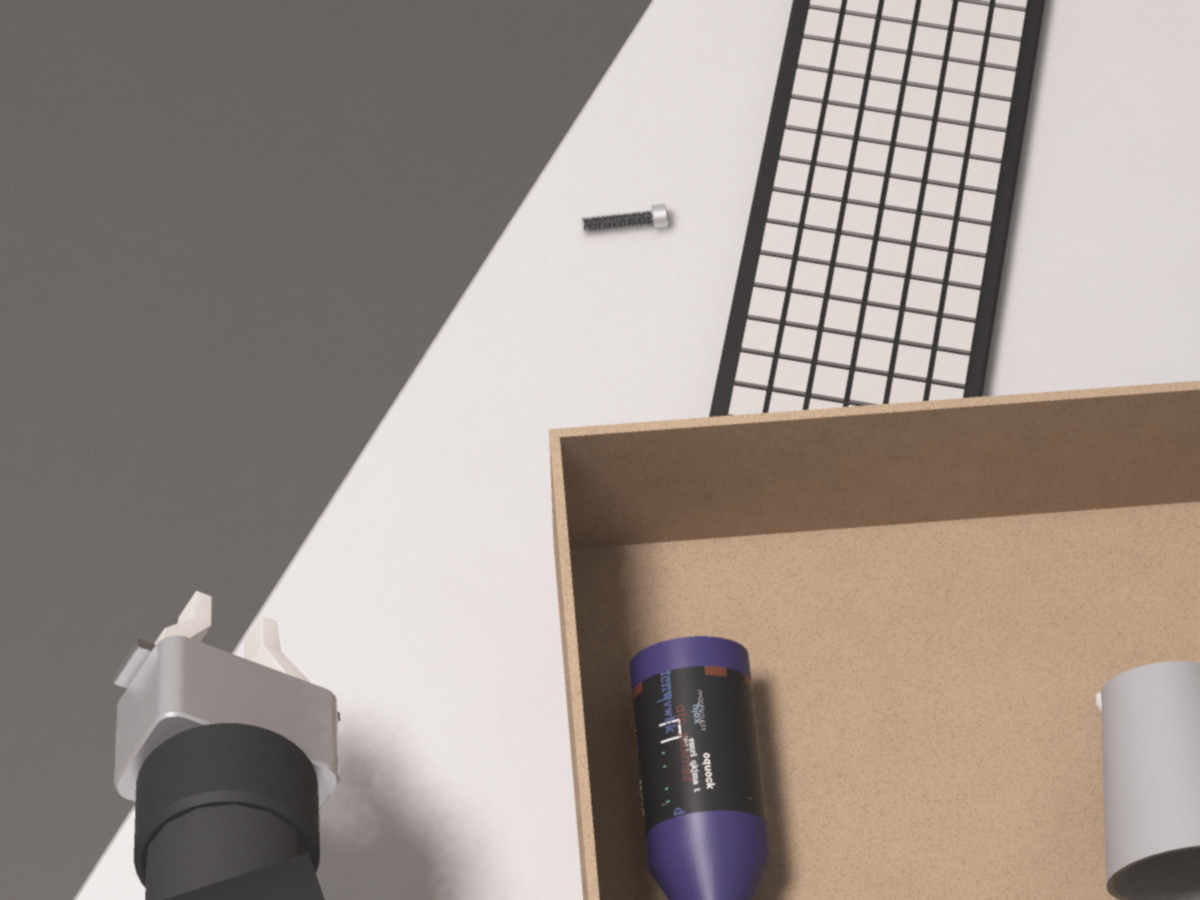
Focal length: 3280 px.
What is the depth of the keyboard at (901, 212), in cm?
165.3
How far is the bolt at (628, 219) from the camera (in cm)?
165.9
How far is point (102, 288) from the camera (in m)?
2.575
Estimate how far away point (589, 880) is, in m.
1.382
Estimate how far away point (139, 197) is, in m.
2.614
